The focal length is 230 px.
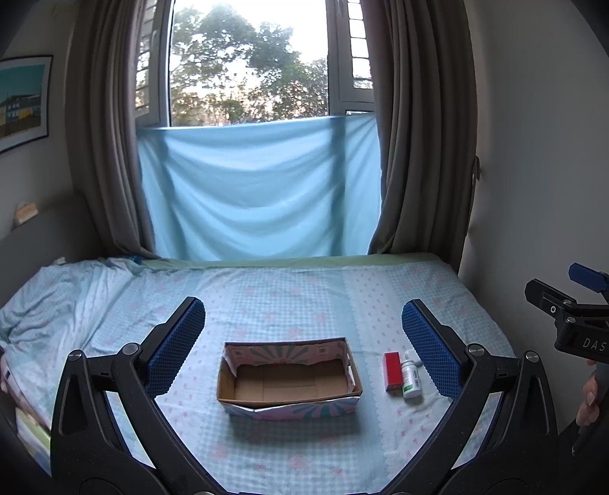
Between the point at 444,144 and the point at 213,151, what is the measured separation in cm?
108.0

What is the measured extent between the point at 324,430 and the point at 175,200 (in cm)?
123.1

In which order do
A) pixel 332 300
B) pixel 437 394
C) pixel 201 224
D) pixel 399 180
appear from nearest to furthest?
pixel 437 394 → pixel 332 300 → pixel 399 180 → pixel 201 224

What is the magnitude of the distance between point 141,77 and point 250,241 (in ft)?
3.821

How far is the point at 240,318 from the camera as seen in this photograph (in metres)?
0.719

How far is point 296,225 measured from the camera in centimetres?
120.2

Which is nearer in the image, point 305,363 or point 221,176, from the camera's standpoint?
point 305,363

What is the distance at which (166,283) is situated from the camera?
0.870 meters

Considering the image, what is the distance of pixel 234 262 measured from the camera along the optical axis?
1013 mm

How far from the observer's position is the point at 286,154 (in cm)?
105.8

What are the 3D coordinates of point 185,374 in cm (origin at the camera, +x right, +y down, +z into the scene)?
(-33.2, 39.4, 50.4)

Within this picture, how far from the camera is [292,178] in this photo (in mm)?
1104

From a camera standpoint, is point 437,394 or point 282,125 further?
point 282,125

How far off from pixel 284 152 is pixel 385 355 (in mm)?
929

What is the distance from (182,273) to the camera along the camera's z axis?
0.932 meters

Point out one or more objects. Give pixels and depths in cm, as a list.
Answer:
- bed (289, 293): 83.3 cm
- red box (393, 371): 48.5 cm
- white pill bottle (410, 379): 45.1 cm

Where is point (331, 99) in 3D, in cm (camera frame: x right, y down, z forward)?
(12.9, -63.0, 96.6)

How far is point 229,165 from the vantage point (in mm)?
1070
